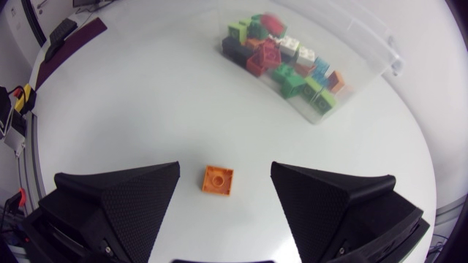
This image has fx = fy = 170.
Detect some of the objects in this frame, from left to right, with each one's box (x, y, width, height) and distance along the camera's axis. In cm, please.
orange toy brick: [202, 165, 31, 31]; 18.4 cm
clear plastic container: [219, 0, 184, 123]; 11.8 cm
green toy brick: [228, 23, 19, 20]; 23.3 cm
orange toy brick: [246, 53, 21, 24]; 26.7 cm
orange toy brick: [246, 38, 19, 12]; 22.8 cm
green toy brick: [248, 20, 21, 20]; 20.4 cm
red toy brick: [260, 45, 21, 24]; 22.4 cm
red toy brick: [260, 14, 24, 22]; 17.7 cm
green toy brick: [272, 63, 23, 21]; 22.3 cm
white toy brick: [279, 36, 21, 20]; 18.5 cm
green toy brick: [281, 75, 25, 24]; 22.9 cm
orange toy brick: [295, 64, 21, 13]; 19.5 cm
white toy brick: [296, 47, 19, 20]; 17.6 cm
green toy brick: [302, 77, 21, 25]; 20.2 cm
green toy brick: [311, 89, 25, 26]; 19.9 cm
blue toy brick: [314, 57, 16, 18]; 16.7 cm
orange toy brick: [328, 71, 16, 23]; 16.4 cm

